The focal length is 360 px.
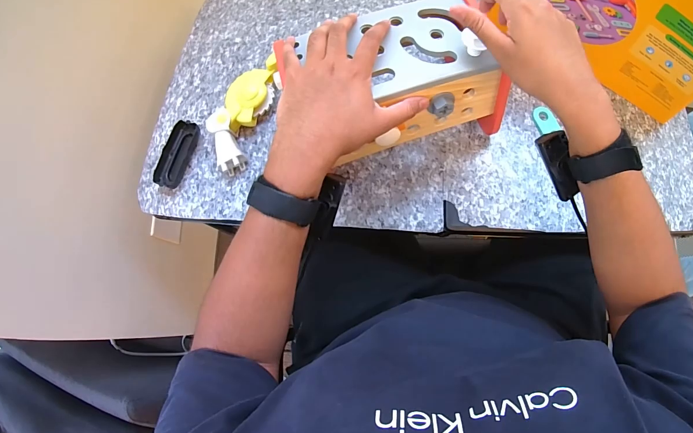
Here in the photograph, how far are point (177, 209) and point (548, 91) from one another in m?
0.503

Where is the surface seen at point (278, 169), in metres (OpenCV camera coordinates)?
(-0.058, -0.039, 0.297)

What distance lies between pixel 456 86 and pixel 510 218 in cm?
19.5

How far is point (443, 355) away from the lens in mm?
258

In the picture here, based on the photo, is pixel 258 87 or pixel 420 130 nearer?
pixel 420 130

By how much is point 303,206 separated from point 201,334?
0.557 ft

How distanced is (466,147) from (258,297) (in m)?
0.333

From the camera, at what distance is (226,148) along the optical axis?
48.1cm

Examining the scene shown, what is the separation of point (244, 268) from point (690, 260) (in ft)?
3.567

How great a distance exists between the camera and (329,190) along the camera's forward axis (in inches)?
13.59

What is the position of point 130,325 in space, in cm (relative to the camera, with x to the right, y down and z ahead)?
(-56.5, 28.3, 77.0)

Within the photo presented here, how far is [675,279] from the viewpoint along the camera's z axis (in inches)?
9.01

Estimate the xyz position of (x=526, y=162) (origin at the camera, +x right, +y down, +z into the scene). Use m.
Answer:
(0.247, -0.075, 0.446)

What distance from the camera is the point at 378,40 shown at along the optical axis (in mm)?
324

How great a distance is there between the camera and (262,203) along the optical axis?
0.302 m

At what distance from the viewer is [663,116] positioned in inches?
15.97

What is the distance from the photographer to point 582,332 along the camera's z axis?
0.396 meters

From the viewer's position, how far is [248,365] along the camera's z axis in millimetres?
315

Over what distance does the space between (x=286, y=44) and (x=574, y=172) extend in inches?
12.50
